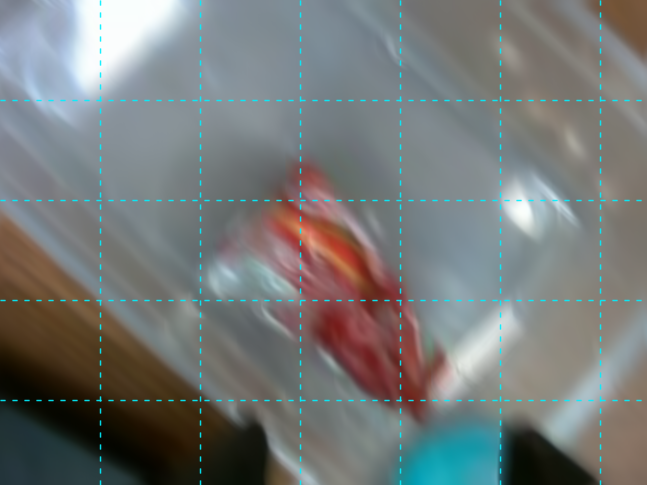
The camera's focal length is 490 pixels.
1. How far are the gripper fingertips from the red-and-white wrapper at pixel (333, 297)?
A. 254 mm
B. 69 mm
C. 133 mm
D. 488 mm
C
